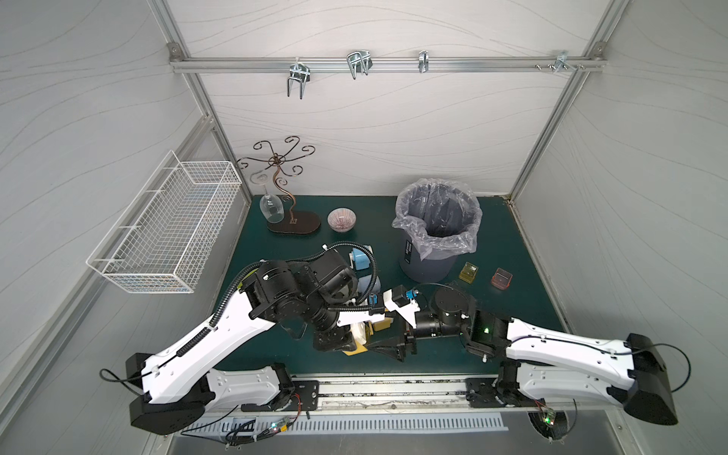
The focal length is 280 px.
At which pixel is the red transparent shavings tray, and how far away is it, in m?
(501, 279), 0.975 m
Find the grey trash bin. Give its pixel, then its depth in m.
(435, 270), 0.984 m
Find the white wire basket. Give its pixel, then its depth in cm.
(163, 240), 69.8 cm
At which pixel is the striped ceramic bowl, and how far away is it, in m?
(341, 219), 1.135 m
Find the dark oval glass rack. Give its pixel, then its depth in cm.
(307, 223), 113.3 cm
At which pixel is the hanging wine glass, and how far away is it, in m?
(271, 207), 0.914 m
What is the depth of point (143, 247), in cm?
64.8
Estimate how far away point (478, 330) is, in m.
0.546
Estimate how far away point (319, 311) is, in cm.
48.1
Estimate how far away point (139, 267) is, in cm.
63.7
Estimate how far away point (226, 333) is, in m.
0.388
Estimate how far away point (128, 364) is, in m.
0.402
